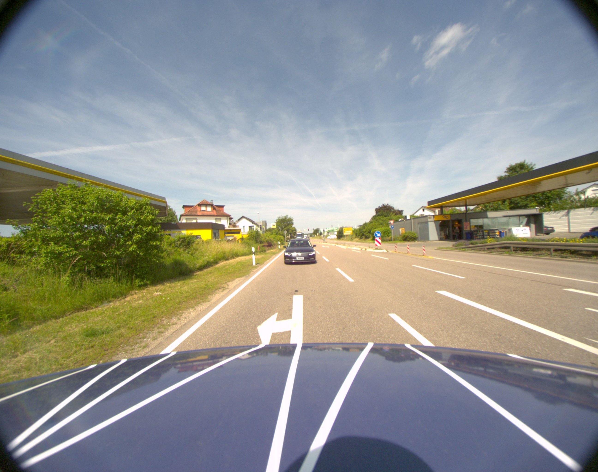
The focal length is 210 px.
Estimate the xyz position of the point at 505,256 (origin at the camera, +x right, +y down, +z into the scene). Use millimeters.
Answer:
(12358, 1120, 12662)

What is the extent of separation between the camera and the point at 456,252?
16.6 meters

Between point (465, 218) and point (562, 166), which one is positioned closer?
point (562, 166)

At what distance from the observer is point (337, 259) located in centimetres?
1488

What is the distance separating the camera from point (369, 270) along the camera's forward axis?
9.80 m

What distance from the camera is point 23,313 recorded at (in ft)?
14.1

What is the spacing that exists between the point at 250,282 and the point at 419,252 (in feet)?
52.5

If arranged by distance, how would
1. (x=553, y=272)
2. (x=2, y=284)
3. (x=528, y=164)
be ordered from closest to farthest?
(x=2, y=284) < (x=553, y=272) < (x=528, y=164)

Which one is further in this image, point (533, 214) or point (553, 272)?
point (533, 214)

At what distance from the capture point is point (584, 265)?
9.12 metres

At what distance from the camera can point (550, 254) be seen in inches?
422

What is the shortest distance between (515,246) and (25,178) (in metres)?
27.7

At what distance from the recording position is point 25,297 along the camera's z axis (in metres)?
5.02

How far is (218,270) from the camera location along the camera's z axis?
36.9 ft

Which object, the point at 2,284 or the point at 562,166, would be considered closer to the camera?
the point at 2,284

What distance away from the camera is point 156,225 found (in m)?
7.50

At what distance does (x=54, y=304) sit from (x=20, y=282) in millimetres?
1314

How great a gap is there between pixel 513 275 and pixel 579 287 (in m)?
1.97

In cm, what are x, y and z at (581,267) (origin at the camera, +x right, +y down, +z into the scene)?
(1174, 122, 875)

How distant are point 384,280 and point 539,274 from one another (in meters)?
5.95

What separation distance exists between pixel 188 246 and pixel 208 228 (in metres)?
19.8

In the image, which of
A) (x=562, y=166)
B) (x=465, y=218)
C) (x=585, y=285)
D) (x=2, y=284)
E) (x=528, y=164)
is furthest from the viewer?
(x=528, y=164)

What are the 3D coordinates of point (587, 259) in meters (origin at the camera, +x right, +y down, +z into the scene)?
(13.12, 0.97, 9.59)
